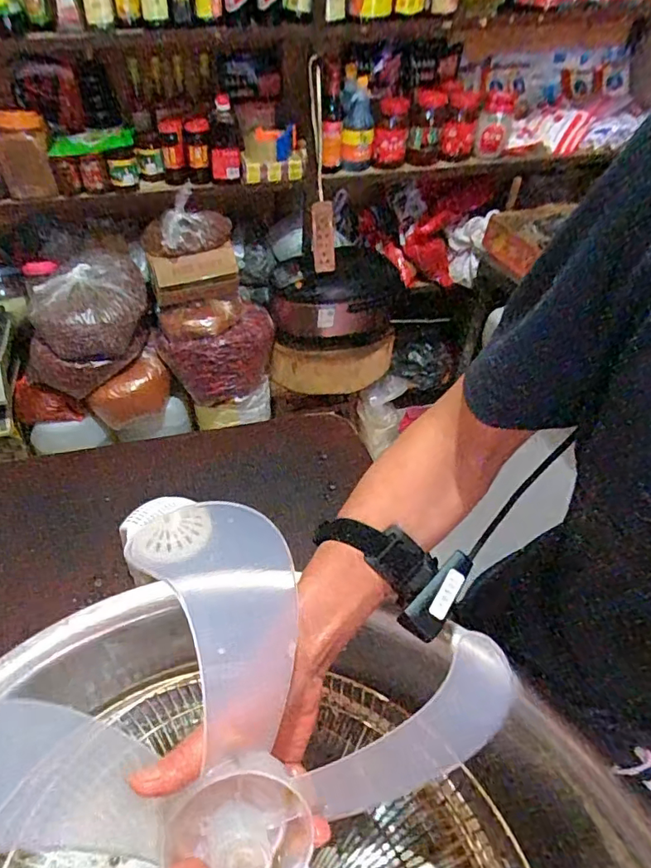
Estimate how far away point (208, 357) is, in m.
1.362
